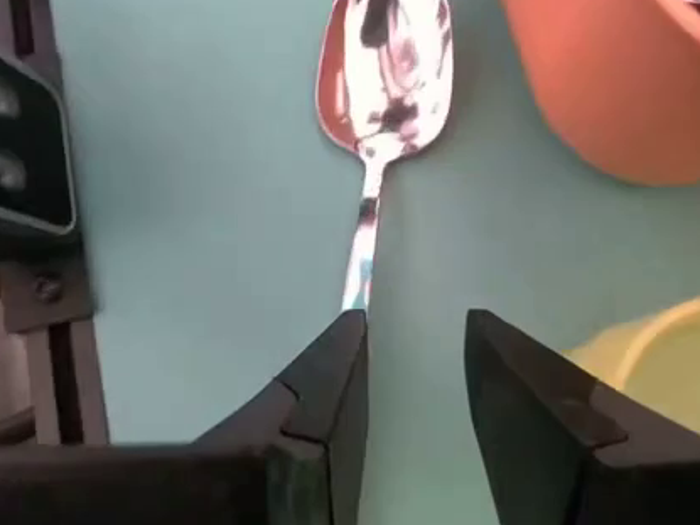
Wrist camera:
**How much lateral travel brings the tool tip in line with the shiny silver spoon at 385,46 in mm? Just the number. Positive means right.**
-6

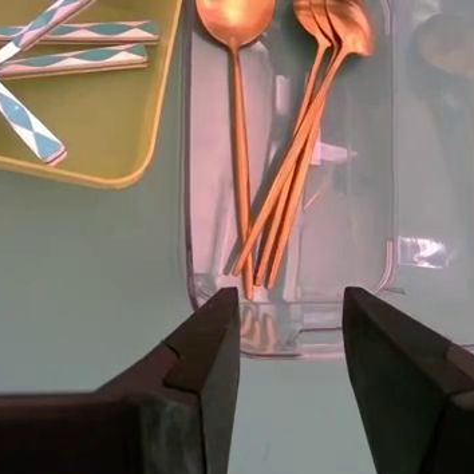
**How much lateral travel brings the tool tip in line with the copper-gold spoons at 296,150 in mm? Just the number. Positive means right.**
21

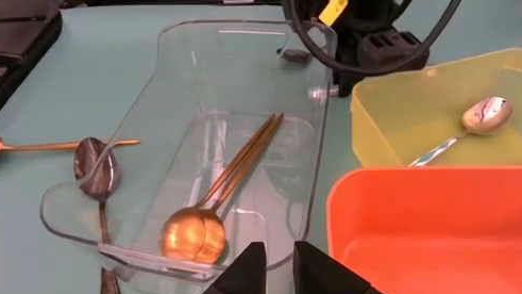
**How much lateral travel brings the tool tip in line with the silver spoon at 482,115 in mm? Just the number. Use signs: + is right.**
225

